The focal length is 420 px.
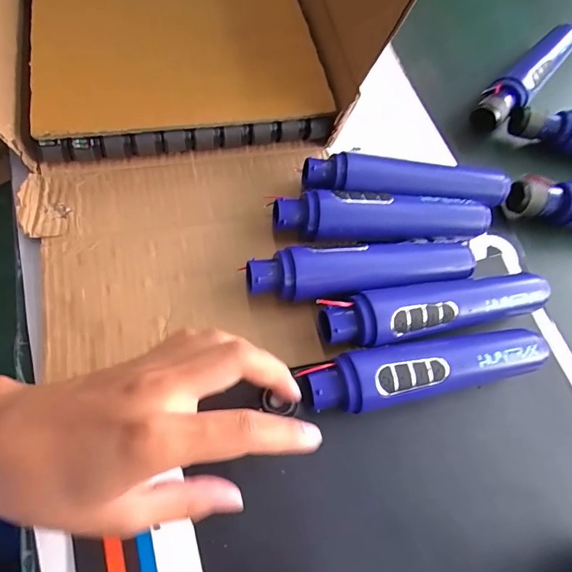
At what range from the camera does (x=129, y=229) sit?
0.32 metres

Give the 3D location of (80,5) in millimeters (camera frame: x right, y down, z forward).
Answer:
(-235, -320, 465)

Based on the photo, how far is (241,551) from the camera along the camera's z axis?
261 mm

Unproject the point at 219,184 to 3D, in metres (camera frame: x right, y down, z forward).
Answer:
(-0.057, -0.085, 0.352)

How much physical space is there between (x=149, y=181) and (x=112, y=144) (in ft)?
0.13

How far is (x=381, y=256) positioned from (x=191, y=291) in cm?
14.3

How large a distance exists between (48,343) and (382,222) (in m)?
0.26

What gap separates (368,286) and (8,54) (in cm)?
34.8

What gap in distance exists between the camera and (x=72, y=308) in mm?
291

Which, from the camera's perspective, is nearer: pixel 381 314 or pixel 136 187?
pixel 381 314

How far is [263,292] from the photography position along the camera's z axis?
1.014 ft

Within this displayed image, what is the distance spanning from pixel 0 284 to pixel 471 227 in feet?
3.57

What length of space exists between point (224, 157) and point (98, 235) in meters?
0.13

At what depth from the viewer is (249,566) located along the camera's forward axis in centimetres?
25.9

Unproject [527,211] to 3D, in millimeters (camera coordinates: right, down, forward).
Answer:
(209, -65, 383)

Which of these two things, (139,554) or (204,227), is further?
(204,227)

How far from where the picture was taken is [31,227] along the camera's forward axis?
0.30m

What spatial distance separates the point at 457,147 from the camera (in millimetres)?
466

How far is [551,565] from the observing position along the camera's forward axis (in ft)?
0.93

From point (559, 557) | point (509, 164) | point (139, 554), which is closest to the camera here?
point (139, 554)

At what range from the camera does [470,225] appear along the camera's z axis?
1.167 feet

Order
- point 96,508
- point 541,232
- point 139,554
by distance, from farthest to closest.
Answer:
point 541,232
point 139,554
point 96,508

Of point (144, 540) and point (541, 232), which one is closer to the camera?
point (144, 540)
